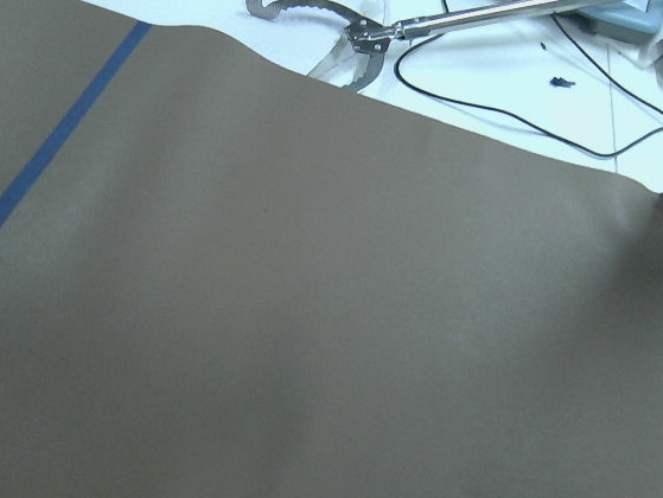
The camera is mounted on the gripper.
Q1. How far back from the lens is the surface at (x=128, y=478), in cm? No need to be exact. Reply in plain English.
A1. The depth of the surface at (x=128, y=478) is 22 centimetres.

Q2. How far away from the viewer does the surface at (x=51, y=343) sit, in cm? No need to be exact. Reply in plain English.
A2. From the lens, the surface at (x=51, y=343) is about 24 centimetres away.

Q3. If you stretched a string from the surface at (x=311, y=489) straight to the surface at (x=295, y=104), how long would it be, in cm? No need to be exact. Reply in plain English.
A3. Straight-line distance, the surface at (x=311, y=489) to the surface at (x=295, y=104): 23 centimetres.

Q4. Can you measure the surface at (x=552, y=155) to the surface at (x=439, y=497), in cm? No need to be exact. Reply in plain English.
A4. The actual distance between the surface at (x=552, y=155) and the surface at (x=439, y=497) is close to 40 centimetres.

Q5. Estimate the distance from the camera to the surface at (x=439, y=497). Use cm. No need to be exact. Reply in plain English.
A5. The image puts the surface at (x=439, y=497) at a depth of 24 centimetres.

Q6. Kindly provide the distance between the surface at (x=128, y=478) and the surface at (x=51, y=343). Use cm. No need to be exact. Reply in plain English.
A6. A straight line from the surface at (x=128, y=478) to the surface at (x=51, y=343) would be 7 centimetres long.

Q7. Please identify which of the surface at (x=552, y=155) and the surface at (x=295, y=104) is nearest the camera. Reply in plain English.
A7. Measured from the camera, the closer of the surface at (x=552, y=155) and the surface at (x=295, y=104) is the surface at (x=295, y=104).

